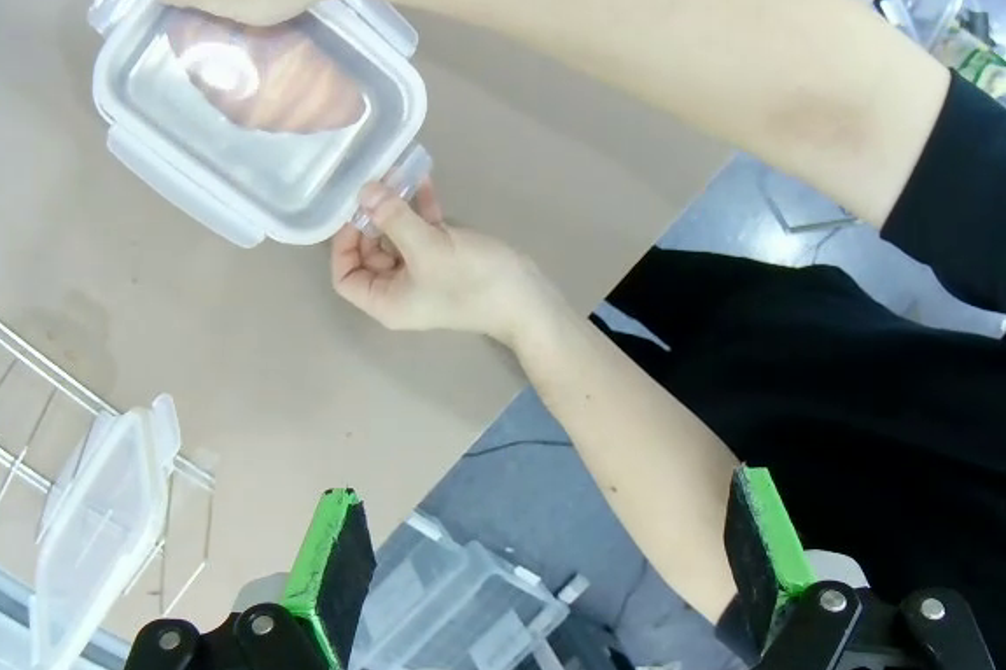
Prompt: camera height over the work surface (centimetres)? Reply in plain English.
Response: It's 45.6 centimeters up.

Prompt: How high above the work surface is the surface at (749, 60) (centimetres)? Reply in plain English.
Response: It's 24.5 centimeters up.

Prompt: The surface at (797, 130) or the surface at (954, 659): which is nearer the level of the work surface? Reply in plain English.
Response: The surface at (797, 130) is lower.

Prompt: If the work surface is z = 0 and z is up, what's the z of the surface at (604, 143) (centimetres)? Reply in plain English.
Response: Its height is 0.0 centimeters.

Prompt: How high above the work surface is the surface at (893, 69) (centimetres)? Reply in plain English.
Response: It's 28.1 centimeters up.

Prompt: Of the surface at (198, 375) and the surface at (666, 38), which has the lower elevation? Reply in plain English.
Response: The surface at (198, 375) is lower.

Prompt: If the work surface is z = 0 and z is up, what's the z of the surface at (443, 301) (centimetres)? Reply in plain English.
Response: Its height is 9.9 centimeters.

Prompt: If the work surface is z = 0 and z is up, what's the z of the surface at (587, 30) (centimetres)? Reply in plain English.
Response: It's 20.1 centimeters up.

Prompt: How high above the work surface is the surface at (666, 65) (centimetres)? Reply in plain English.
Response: Its height is 21.9 centimeters.

